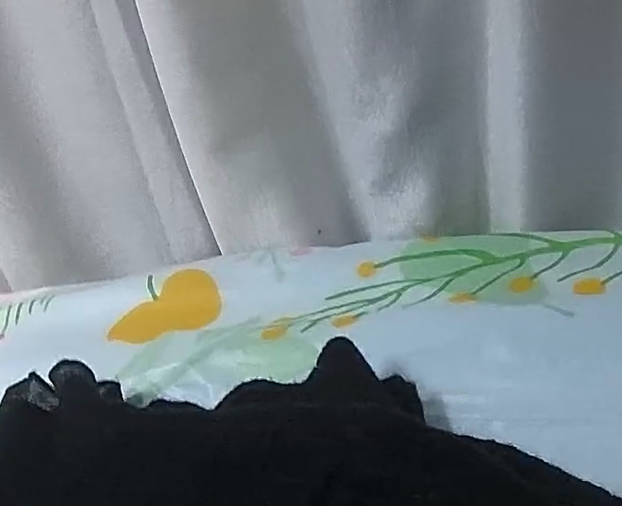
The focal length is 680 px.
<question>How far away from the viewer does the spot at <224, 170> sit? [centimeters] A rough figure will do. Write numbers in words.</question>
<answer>Thirty-six centimetres.</answer>
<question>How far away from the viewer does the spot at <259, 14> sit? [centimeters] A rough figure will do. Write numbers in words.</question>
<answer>Thirty-two centimetres.</answer>
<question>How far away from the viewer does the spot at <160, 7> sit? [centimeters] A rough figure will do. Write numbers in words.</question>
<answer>Thirty-two centimetres.</answer>
